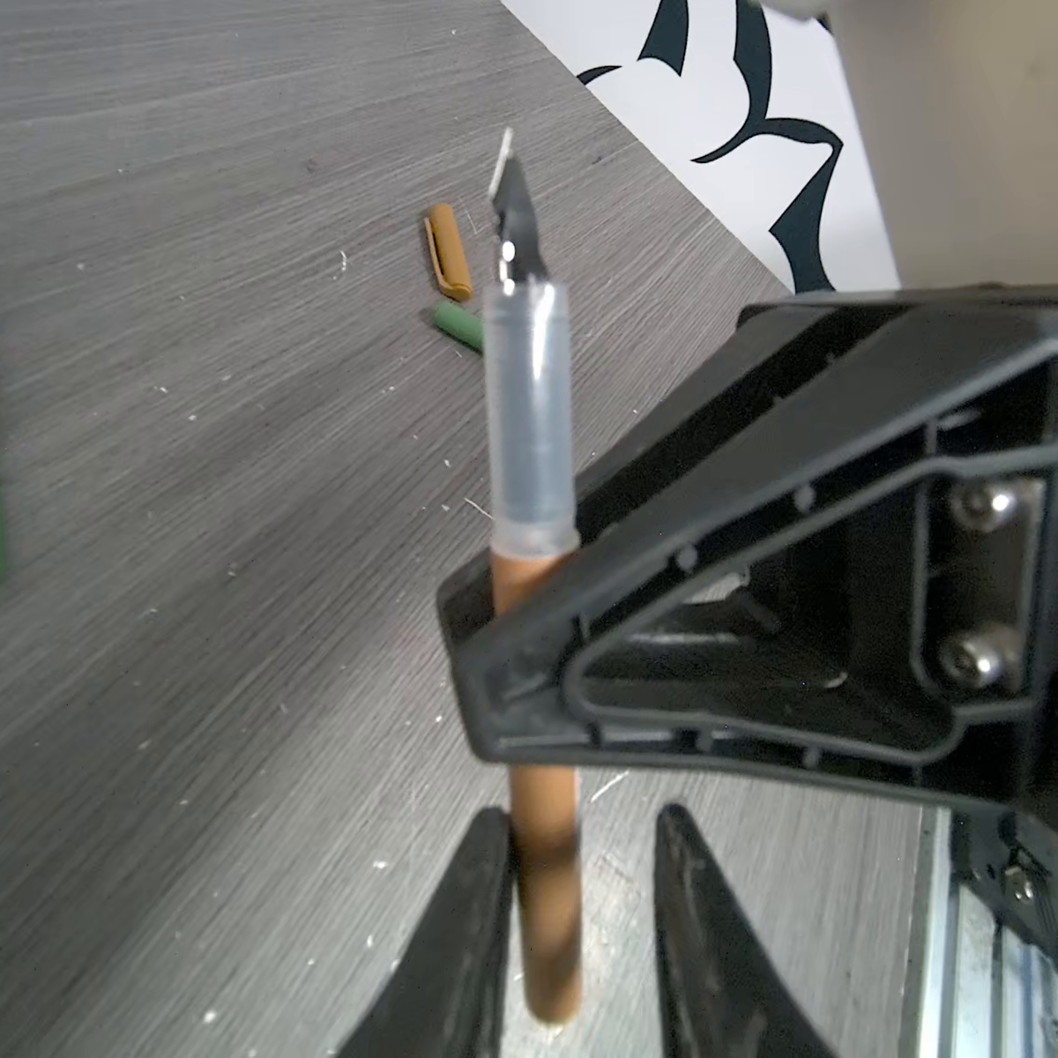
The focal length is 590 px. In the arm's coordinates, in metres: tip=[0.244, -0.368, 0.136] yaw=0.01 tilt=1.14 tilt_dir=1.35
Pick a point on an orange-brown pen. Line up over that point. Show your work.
Orange-brown pen: at (543, 881)
Going straight down, the gripper lands at: (396, 897)
Offset right in the picture ≈ -0.007 m (as if seen from straight overhead; perspective puts the point's pixel right of the landing spot)
Offset up in the picture ≈ -0.006 m (as if seen from straight overhead; perspective puts the point's pixel above the landing spot)
Picture right, in the arm's axes = (cos(yaw), sin(yaw)) = (cos(0.01), sin(0.01)) = (1.000, 0.010)
Picture up, in the arm's axes = (-sin(yaw), cos(yaw)) = (-0.010, 1.000)
Move = offset right × picture right + offset up × picture up = -0.007 × (1.000, 0.010) + (-0.006) × (-0.010, 1.000) = (-0.007, -0.006) m
Goal = tip + move = (0.244, -0.368) + (-0.007, -0.006) = (0.237, -0.374) m
Length of the move = √((-0.007)² + (-0.006)²) = 0.009 m
Lined up before the move (within 0.02 m)? 0.009 < 0.02, so yes
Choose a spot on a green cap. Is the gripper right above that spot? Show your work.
Green cap: at (461, 329)
Going straight down, the gripper lands at: (396, 897)
Offset right in the picture ≈ -0.010 m (as if seen from straight overhead; perspective puts the point's pixel right of the landing spot)
Offset up in the picture ≈ 0.229 m
Picture right, in the arm's axes = (cos(yaw), sin(yaw)) = (cos(0.01), sin(0.01)) = (1.000, 0.010)
Picture up, in the arm's axes = (-sin(yaw), cos(yaw)) = (-0.010, 1.000)
Move = offset right × picture right + offset up × picture up = -0.010 × (1.000, 0.010) + 0.229 × (-0.010, 1.000) = (-0.012, 0.229) m
Goal = tip + move = (0.244, -0.368) + (-0.012, 0.229) = (0.232, -0.139) m
Length of the move = √((-0.012)² + 0.229²) = 0.229 m
Lined up (within 0.02 m)? 0.229 ≥ 0.02, so no
